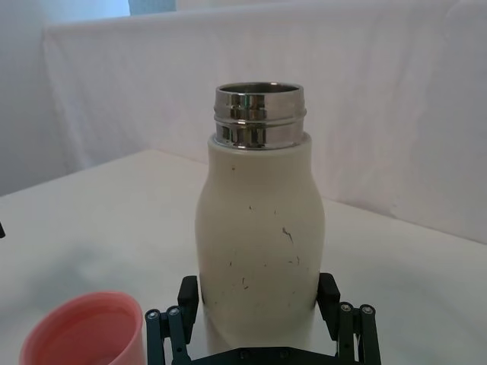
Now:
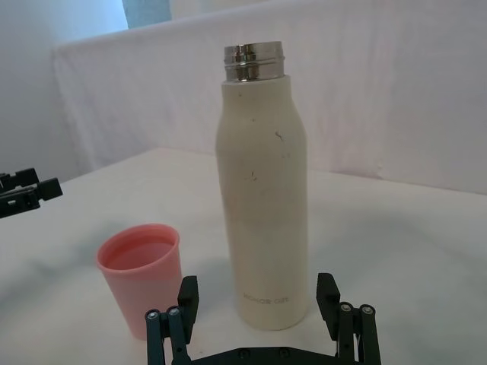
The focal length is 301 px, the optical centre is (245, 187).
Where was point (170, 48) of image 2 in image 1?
[170, 43]
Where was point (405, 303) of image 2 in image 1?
out of view
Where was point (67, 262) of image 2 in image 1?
[18, 301]
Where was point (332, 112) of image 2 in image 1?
[347, 138]
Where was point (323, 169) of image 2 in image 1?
[328, 197]
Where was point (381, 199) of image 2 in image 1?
[394, 246]
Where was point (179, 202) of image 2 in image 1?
[163, 225]
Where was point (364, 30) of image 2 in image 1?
[395, 49]
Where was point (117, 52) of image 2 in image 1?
[111, 41]
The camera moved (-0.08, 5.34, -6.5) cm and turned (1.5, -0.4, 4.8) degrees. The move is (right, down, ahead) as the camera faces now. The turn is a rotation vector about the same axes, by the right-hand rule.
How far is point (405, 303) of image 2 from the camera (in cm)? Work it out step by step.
In image 1: out of view, so can't triangulate
Estimated depth ~ 26.9 cm
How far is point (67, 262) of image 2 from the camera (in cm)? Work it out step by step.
In image 1: (18, 301)
Lens distortion: small
Corrected for the turn = (18, 301) rotated by (-1.5, 0.4, -4.8) degrees = (29, 328)
Shift in y = 328 - 262 = 66 px
Pixels from centre = 328 - 187 = 141 px
Depth = (focal length * move down - pixels from centre * move ahead) / shift = (301 * 5.34 - 141 * (-6.5)) / 66 = (1607.34 - (-916.5)) / 66 = 2523.84 / 66 = 38.2 cm
